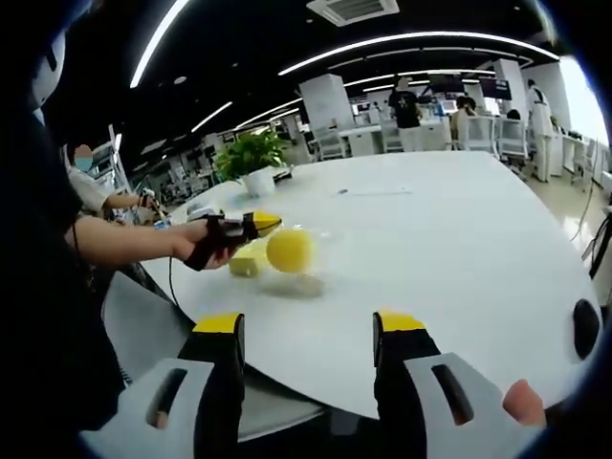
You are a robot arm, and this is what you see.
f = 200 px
[INFO] the point at column 213, row 360 distance to camera: 61mm
[INFO] sensor-to-point at column 187, row 182 distance: 5210mm
[INFO] est. distance the point at column 415, row 205 to the point at column 187, row 182: 6245mm
[INFO] the point at column 426, row 179 rearward offset from the point at column 415, row 205: 126mm
